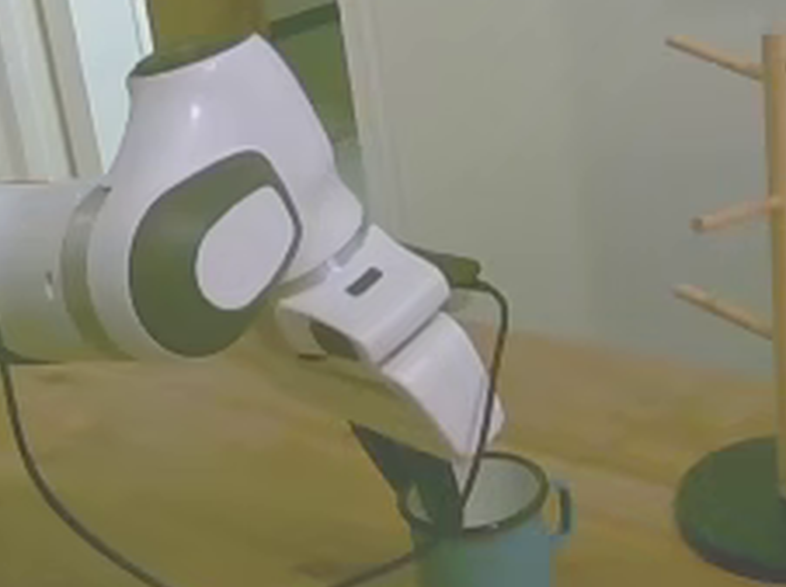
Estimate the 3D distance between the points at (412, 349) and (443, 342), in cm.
1.8
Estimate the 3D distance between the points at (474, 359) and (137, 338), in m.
0.186
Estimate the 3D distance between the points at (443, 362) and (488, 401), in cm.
3.7
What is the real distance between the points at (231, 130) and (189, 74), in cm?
3.5
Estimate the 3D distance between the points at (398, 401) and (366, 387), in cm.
2.8
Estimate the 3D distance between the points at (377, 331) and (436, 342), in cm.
3.7
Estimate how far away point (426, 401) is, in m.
0.711
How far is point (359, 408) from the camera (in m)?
0.788
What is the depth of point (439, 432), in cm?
72.0
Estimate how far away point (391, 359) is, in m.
0.714
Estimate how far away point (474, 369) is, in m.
0.730
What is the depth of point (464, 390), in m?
0.725
